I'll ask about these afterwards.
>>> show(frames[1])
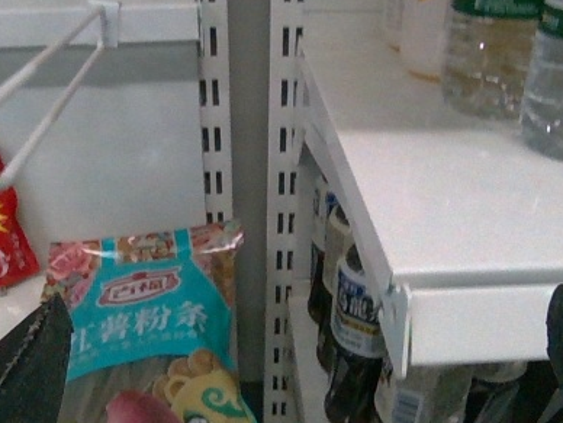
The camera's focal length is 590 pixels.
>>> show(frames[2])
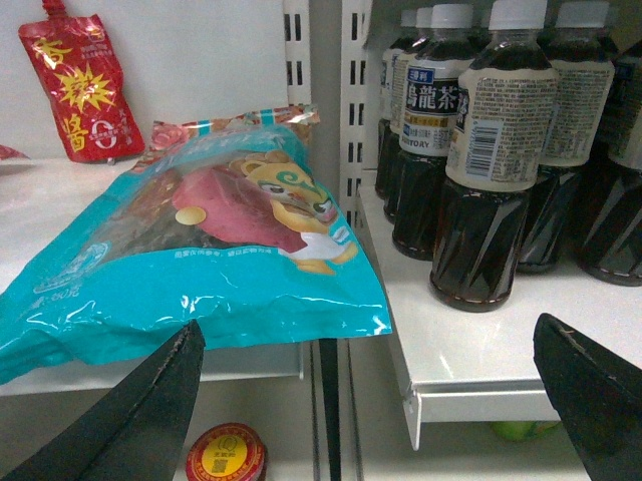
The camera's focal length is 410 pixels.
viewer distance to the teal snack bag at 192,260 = 22.1 cm.
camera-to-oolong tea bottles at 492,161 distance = 25.8 cm.
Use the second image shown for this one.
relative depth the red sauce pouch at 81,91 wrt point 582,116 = 17.2 cm.
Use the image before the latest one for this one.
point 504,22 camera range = 33.0 cm.
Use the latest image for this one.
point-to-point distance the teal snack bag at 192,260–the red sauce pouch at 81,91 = 36.7 cm.
